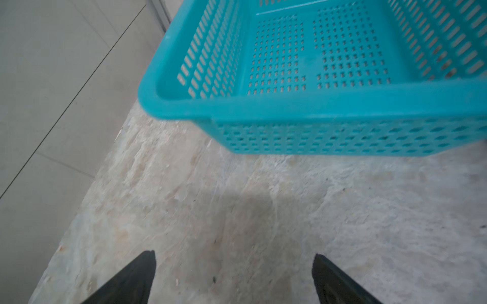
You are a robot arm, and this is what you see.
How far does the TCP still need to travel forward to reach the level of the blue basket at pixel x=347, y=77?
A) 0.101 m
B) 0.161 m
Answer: B
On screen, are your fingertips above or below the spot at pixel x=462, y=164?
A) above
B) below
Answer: B
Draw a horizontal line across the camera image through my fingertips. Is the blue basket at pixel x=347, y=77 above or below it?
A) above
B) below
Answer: A
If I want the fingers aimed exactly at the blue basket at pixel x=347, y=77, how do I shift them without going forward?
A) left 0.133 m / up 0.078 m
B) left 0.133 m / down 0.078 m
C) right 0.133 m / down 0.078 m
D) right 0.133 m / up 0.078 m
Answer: D
